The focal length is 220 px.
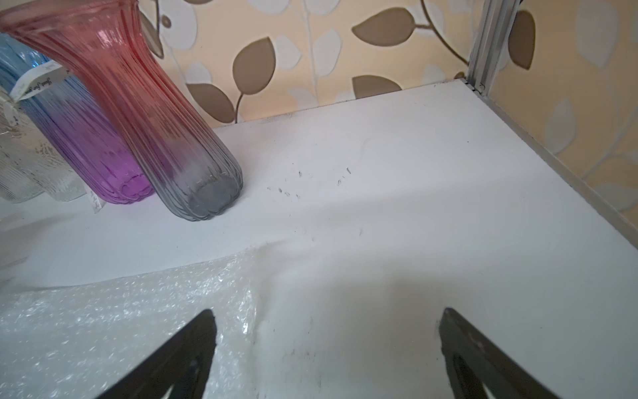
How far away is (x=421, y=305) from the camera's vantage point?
181 mm

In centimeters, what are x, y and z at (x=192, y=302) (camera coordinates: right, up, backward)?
(-12.8, -9.8, -22.2)

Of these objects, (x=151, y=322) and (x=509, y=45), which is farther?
(x=509, y=45)

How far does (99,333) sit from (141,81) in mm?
232

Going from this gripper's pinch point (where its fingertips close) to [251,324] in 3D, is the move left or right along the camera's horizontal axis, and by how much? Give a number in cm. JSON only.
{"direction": "left", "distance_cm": 6.2}

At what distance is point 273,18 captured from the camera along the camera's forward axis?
0.39m

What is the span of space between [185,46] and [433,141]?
0.46 meters

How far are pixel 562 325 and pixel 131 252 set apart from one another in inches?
16.95

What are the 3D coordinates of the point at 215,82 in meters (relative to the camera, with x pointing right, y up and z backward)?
(-0.215, 0.216, -0.454)

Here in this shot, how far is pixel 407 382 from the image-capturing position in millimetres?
152

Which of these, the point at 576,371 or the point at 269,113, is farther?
the point at 269,113

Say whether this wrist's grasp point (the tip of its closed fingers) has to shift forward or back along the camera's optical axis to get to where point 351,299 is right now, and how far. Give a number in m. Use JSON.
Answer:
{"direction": "forward", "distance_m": 0.099}

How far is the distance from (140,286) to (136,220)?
12.4 centimetres

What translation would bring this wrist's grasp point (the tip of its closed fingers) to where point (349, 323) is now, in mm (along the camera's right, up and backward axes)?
(23, -46, -87)

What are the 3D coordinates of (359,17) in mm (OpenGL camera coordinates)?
(68, 297, -397)

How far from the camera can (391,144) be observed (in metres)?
0.33

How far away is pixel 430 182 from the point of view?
0.27 meters

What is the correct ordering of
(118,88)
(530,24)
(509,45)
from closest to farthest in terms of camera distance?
(118,88) → (530,24) → (509,45)

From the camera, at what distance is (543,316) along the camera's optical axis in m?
0.16

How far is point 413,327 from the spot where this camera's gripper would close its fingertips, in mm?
113

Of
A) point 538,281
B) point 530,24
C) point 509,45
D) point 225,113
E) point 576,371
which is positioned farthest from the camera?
point 225,113

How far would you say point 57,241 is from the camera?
0.33m

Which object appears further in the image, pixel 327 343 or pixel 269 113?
pixel 269 113

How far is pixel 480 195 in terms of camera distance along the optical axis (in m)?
0.24

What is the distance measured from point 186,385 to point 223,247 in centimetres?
19.2

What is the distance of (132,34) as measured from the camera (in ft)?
0.65

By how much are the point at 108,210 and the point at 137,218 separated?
0.239 ft
